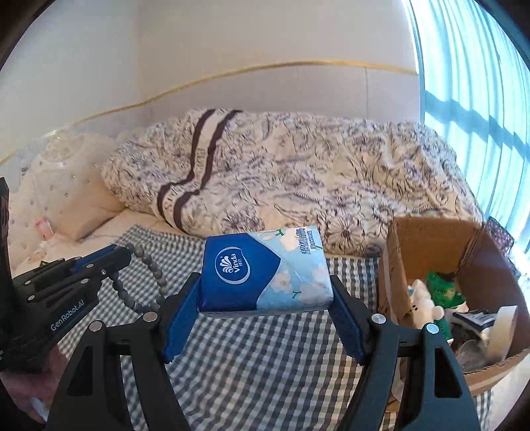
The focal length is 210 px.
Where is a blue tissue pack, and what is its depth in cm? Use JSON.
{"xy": [264, 273], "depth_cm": 10.7}
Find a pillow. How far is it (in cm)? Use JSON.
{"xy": [92, 205], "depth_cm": 72.0}
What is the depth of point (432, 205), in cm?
37.8
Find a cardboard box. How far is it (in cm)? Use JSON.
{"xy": [420, 244], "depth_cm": 29.3}
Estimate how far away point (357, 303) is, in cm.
8.5
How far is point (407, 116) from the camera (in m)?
0.832
